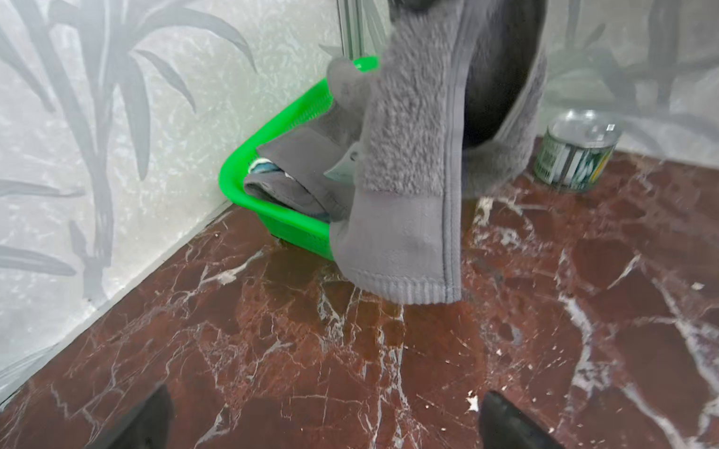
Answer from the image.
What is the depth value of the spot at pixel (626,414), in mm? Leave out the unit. 267
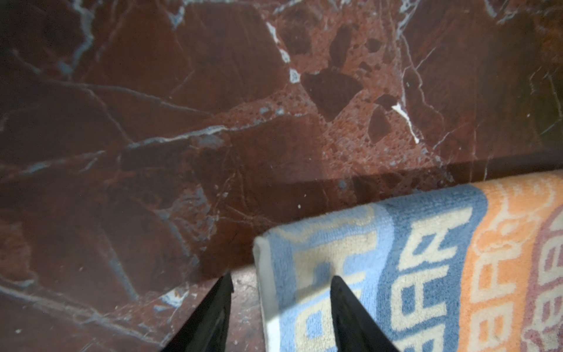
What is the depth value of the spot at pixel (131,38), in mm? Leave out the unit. 82
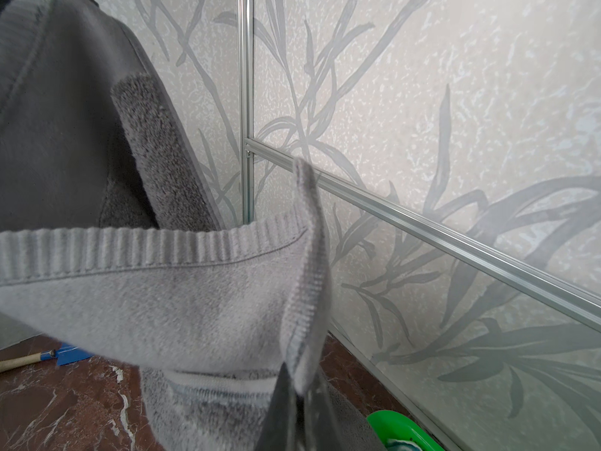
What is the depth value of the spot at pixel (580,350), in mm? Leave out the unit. 359
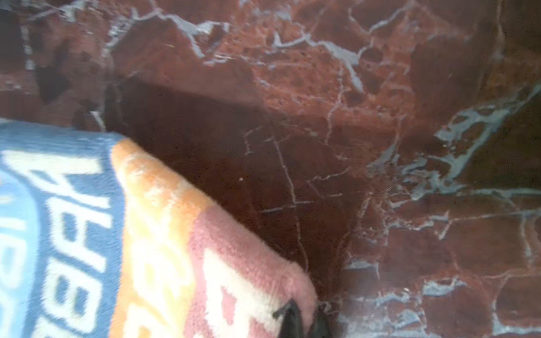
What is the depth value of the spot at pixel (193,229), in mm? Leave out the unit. 133
